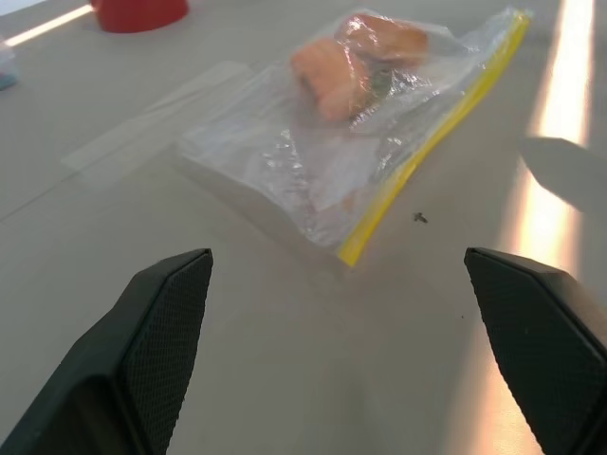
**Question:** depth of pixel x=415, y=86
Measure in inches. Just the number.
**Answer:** 9.5

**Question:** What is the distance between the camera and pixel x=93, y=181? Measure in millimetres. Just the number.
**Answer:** 238

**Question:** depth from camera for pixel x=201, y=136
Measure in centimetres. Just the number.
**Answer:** 25.4

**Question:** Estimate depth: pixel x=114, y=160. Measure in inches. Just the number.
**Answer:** 9.8

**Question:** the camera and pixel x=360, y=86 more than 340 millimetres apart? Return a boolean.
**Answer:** false

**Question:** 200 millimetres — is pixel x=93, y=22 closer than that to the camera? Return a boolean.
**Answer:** false

